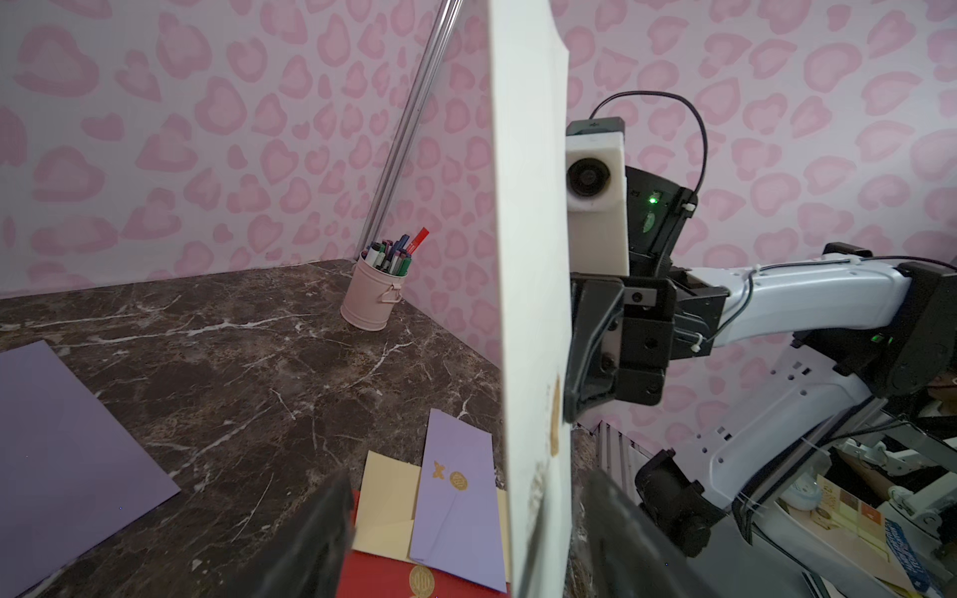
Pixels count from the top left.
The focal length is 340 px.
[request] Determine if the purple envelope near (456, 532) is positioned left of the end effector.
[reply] yes
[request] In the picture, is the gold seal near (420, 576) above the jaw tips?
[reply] no
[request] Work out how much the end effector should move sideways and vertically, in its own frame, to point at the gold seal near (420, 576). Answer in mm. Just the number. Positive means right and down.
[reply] [-46, 286]
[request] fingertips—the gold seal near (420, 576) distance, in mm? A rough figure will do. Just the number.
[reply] 311
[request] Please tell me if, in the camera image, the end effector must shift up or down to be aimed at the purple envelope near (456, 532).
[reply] down
